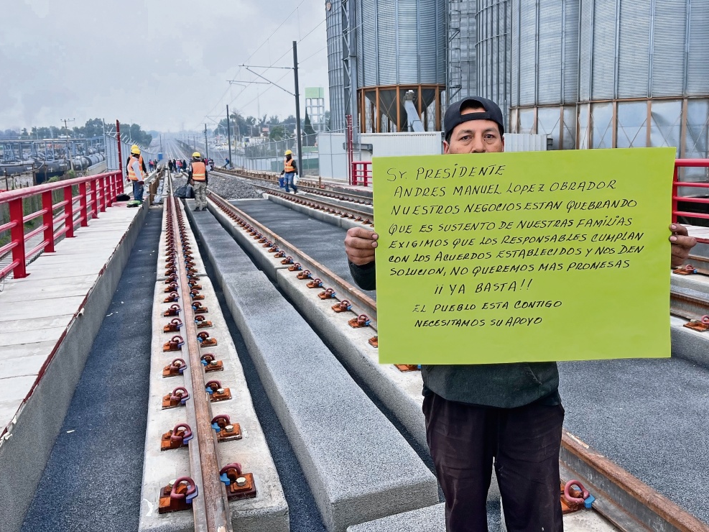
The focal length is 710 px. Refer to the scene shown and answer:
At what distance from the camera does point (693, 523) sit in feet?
10.0

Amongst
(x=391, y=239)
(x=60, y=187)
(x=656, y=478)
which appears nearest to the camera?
(x=391, y=239)

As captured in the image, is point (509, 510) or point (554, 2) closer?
point (509, 510)

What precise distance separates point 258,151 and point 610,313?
223ft

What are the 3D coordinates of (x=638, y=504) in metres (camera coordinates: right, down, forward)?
(1.35, 1.13, 3.34)

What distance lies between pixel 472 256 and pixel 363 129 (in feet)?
136

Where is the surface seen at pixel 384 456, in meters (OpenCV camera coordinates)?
(0.17, 1.09, 4.07)

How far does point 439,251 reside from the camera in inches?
90.6

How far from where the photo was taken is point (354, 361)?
20.8ft

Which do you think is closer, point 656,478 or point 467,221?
point 467,221

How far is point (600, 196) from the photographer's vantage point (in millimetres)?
2269

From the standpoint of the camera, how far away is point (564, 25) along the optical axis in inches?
1085

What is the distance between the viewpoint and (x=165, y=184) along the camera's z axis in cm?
4921

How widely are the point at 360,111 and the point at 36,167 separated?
3171cm

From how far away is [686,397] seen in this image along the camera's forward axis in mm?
5283

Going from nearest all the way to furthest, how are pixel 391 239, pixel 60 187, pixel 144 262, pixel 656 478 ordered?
pixel 391 239 → pixel 656 478 → pixel 60 187 → pixel 144 262

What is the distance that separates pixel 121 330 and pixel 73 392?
2248 mm

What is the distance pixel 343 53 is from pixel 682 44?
27760mm

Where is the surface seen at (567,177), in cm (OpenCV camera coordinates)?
(69, -29, 228)

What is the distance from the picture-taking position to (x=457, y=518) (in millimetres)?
2372

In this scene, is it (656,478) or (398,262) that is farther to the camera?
(656,478)

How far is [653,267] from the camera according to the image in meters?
2.27

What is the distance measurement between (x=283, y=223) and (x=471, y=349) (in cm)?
1658
